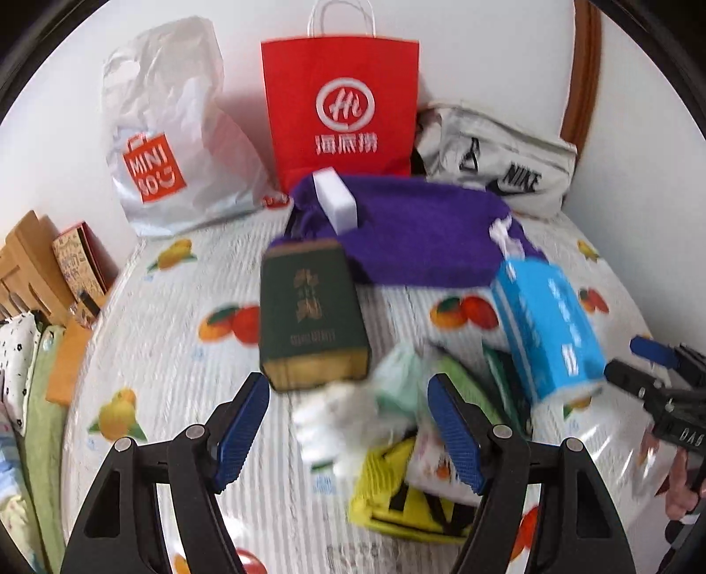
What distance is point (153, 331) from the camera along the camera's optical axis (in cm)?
25.5

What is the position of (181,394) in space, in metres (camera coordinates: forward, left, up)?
(0.213, 0.159, -0.083)

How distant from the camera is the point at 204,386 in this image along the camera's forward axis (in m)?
0.220

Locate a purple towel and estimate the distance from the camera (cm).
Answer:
(419, 230), 36.7 cm

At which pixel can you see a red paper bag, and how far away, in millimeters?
[344,102], 313 millimeters

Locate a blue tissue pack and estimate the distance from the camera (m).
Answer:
[547,327], 0.197 m

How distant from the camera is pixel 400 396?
19.7cm

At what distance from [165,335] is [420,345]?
275 millimetres

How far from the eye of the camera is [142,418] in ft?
0.626

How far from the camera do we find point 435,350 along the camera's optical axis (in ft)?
0.766

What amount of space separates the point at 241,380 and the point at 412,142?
1.388ft

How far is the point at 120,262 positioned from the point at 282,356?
2.314 ft

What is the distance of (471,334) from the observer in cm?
26.2

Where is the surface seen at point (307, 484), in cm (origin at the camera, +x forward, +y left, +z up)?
(17.2, 3.1, -13.4)

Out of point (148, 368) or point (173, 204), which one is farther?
point (173, 204)

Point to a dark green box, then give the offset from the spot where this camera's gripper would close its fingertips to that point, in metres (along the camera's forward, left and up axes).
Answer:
[309,314], offset (0.066, 0.029, 0.029)

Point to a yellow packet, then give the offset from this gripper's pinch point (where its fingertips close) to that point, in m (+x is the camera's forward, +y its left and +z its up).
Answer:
(397, 499), offset (0.013, -0.032, -0.092)

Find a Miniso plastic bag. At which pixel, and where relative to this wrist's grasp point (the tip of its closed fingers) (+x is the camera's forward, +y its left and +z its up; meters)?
[167, 133], offset (0.093, 0.220, 0.246)

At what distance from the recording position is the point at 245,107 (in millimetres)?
369

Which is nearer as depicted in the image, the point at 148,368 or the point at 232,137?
the point at 148,368

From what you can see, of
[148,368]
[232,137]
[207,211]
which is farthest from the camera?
[207,211]

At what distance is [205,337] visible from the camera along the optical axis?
25.4 cm

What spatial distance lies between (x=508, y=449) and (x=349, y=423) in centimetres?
14.2
